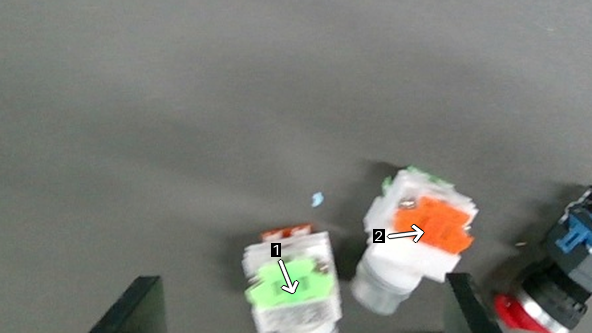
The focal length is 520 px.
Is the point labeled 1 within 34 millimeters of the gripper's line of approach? Yep
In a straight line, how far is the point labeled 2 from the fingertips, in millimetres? ~70 millimeters
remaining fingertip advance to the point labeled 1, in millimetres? ~56 millimeters
